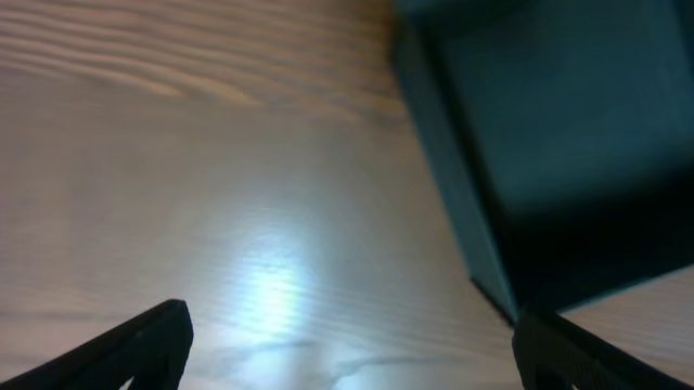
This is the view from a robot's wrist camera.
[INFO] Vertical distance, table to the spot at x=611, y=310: 0 cm
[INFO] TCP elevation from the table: 17 cm
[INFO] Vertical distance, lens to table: 26 cm
